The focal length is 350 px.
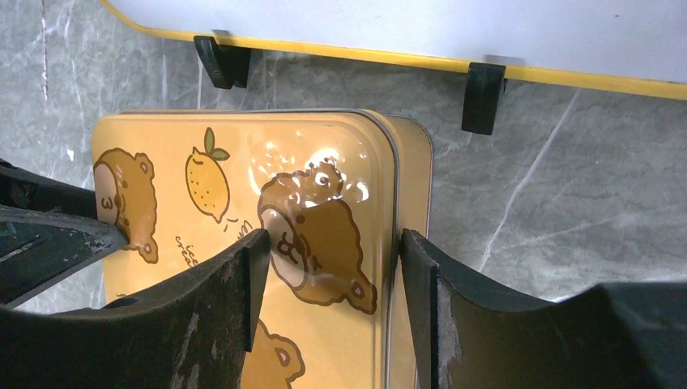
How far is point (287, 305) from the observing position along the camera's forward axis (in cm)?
15.3

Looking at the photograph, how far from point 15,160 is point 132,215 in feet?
1.128

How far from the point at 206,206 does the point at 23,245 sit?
3.97 inches

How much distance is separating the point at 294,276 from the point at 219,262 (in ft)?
0.156

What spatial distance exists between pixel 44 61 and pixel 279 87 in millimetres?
297

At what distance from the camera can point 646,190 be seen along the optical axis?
0.460 ft

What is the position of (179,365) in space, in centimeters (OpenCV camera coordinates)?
(-3.3, 3.4, 6.8)

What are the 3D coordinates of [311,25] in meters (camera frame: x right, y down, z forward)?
(-0.018, -0.077, 0.162)

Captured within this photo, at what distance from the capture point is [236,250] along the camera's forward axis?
0.389ft

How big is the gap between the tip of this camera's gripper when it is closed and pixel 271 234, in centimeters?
2.8

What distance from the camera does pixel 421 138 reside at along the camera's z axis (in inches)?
6.38

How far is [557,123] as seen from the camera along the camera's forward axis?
0.152 metres

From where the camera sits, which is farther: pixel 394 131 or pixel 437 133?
pixel 437 133

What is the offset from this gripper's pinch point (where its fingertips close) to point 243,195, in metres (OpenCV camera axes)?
(-0.041, -0.017, 0.004)

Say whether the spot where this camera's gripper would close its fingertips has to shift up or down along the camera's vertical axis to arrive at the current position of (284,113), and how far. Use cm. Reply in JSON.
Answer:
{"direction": "up", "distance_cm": 5.0}

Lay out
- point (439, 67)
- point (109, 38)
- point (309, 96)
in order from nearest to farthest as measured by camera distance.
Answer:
point (439, 67), point (309, 96), point (109, 38)

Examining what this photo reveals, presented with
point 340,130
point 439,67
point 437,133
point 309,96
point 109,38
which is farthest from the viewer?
point 109,38

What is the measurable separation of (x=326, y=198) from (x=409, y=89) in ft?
0.268

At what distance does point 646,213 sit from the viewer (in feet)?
0.464

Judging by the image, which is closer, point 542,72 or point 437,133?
point 542,72

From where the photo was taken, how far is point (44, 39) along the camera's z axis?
33.9 cm

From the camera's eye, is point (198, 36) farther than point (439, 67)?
Yes

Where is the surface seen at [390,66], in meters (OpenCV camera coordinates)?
(0.021, -0.066, 0.183)

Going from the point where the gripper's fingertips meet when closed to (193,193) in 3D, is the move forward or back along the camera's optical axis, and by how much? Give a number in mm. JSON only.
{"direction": "forward", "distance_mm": 19}

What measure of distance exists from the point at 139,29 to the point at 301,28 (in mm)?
139

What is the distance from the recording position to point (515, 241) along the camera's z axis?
0.545 ft

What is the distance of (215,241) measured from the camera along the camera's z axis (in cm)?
16.7
